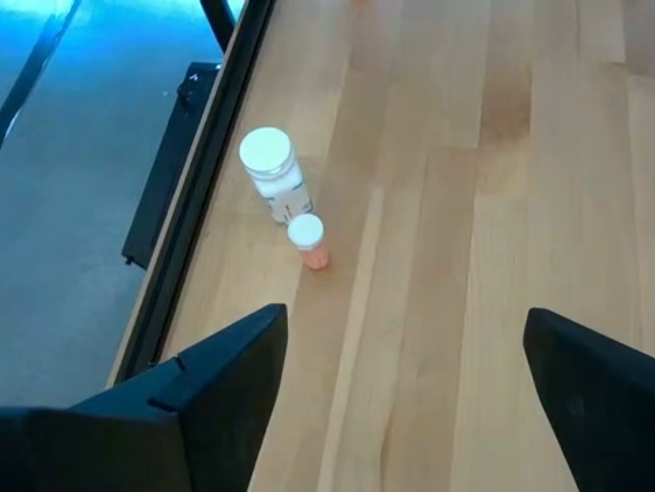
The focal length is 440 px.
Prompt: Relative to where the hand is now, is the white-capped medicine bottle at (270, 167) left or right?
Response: left

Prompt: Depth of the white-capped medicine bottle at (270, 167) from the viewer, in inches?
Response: 12.8 inches

